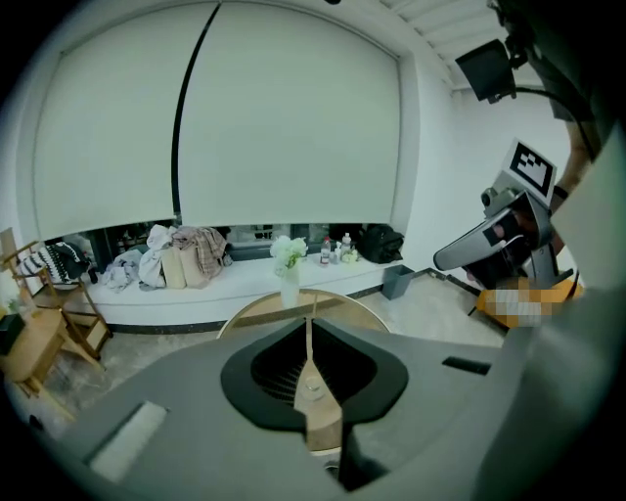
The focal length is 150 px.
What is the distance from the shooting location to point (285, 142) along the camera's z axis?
0.821m

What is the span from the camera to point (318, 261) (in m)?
1.167

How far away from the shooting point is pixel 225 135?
0.671 meters

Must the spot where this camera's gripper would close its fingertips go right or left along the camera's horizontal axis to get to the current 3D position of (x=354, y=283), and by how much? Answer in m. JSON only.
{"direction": "right", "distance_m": 0.359}

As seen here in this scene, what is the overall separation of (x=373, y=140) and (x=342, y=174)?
0.453m

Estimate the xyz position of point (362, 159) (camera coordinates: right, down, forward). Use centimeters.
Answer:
(41.0, -72.7, 106.4)

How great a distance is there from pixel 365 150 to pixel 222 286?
1.440 meters

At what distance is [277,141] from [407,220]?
1.281 metres

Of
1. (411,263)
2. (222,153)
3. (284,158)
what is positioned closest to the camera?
(222,153)

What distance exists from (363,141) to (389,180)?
1.501ft

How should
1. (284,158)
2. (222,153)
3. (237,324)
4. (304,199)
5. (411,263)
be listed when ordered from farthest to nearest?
(411,263)
(304,199)
(284,158)
(222,153)
(237,324)

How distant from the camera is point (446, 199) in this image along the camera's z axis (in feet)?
4.345

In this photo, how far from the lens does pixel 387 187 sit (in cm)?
126.3

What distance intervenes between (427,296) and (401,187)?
3.970 ft

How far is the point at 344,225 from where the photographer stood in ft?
4.937

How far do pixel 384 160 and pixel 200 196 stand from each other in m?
1.477

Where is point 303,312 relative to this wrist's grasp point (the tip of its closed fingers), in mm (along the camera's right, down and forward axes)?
(-50, 281, 620)

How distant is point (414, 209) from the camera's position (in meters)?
1.207

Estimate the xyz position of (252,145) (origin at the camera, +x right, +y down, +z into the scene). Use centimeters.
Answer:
(-35.7, -62.4, 75.6)

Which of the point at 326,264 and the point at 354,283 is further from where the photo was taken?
the point at 354,283

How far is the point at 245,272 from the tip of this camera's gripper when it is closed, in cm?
94.6

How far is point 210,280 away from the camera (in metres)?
0.789

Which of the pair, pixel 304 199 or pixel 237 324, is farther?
pixel 304 199

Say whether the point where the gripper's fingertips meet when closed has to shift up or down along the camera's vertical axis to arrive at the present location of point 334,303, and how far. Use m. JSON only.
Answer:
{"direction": "down", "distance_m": 0.224}

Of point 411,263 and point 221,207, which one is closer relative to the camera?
point 221,207

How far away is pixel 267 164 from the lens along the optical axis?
0.832m

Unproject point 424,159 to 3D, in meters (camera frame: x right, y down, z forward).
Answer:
(1.048, -0.830, 1.052)
